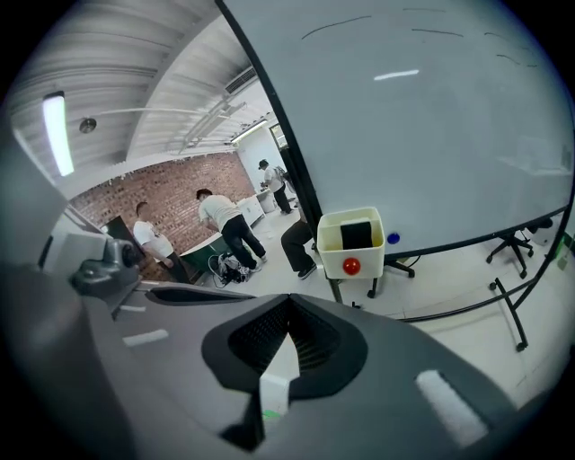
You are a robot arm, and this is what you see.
Where in the image do you see a blue magnet, and how far from the camera (in inches)?
column 393, row 239, 10.9 in
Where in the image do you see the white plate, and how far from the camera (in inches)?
The camera can't see the white plate from here.
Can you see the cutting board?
no
